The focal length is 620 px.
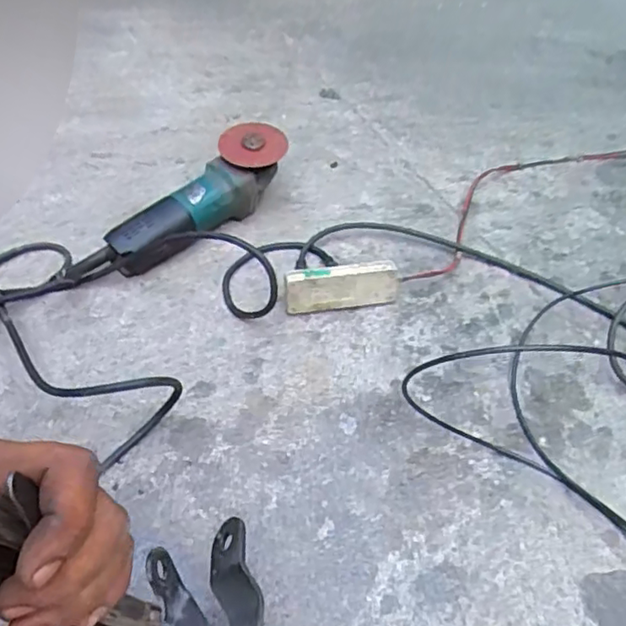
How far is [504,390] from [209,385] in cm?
32.5

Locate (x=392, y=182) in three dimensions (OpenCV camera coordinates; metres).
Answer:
(0.120, -0.196, 0.936)

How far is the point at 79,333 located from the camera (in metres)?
0.703

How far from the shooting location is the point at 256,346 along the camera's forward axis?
698 mm

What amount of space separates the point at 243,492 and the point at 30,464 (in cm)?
37.7

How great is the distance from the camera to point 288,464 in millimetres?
610

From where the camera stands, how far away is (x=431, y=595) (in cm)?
53.9

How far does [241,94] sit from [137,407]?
0.583 meters

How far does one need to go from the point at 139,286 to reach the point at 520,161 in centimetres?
64.6

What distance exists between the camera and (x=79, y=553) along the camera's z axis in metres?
0.237

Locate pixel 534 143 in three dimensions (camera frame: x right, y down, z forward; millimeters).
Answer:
(377, -289, 1058)

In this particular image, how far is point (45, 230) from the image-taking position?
0.815m

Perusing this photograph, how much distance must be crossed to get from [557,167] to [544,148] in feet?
0.214

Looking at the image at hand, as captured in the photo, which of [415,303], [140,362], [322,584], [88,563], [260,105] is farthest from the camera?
[260,105]

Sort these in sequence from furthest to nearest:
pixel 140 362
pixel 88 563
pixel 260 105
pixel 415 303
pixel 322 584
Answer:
pixel 260 105 → pixel 415 303 → pixel 140 362 → pixel 322 584 → pixel 88 563

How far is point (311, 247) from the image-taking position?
0.799m

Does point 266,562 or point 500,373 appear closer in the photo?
point 266,562

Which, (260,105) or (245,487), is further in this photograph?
(260,105)

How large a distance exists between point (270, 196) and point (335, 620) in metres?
0.555

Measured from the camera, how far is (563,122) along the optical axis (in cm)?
107.0

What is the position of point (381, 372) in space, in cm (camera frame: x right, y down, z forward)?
(7.7, 6.6, 69.3)

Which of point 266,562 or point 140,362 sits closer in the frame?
point 266,562

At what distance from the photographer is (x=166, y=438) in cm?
61.8
